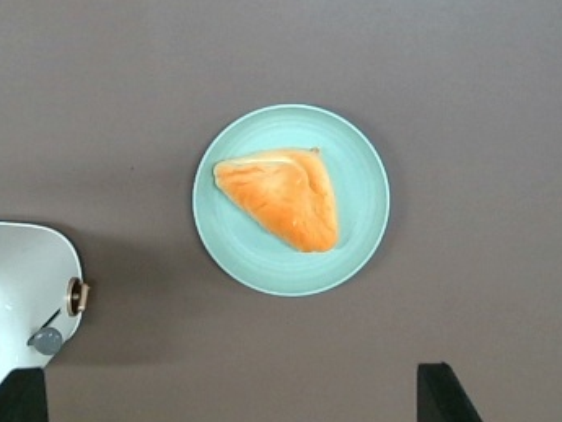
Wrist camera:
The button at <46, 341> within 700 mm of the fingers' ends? Yes
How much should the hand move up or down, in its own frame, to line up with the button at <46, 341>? Down: 162 mm
